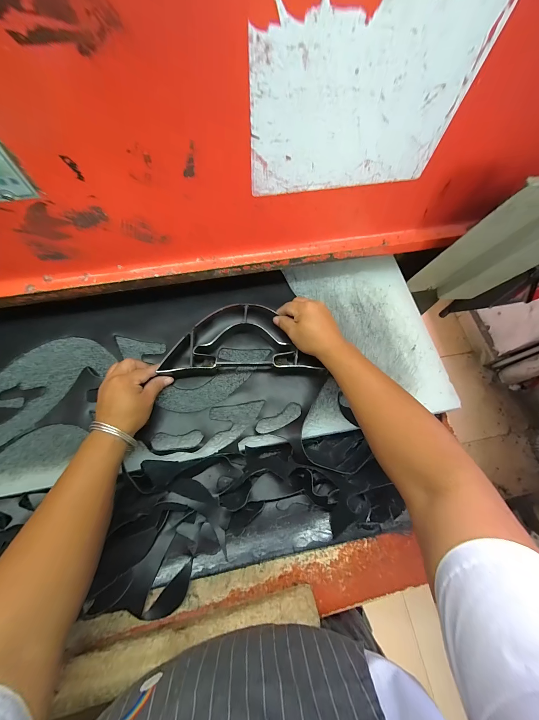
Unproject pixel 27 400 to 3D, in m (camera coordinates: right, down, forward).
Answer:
(-0.369, 0.062, 0.406)

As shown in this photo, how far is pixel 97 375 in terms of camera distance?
426 millimetres

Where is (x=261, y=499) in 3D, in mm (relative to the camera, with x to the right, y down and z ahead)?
(-13, 205, 394)

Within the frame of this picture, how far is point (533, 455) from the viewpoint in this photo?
139.4cm

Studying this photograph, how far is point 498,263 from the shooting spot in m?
0.49

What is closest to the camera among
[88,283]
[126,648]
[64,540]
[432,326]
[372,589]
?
[64,540]

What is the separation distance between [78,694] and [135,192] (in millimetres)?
560

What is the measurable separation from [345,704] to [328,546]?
0.20 meters

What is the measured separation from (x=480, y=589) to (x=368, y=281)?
1.536 ft

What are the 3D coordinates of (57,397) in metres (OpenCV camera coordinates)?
(-0.329, 0.057, 0.414)

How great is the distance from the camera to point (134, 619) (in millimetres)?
334

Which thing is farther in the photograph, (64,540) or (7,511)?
(7,511)

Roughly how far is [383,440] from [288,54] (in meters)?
0.40

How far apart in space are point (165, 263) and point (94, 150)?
0.541 feet

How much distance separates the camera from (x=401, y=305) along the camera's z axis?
51.1cm

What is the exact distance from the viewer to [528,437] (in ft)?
4.70

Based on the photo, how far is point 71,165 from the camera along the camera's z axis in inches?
11.11

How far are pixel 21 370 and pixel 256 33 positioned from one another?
51.9 cm

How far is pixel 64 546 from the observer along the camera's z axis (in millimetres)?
269

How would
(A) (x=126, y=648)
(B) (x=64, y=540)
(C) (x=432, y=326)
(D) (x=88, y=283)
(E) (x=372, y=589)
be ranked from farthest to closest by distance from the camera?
(C) (x=432, y=326)
(D) (x=88, y=283)
(E) (x=372, y=589)
(A) (x=126, y=648)
(B) (x=64, y=540)

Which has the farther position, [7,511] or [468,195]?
[468,195]

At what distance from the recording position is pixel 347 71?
0.855 ft

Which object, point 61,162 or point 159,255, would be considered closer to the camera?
point 61,162
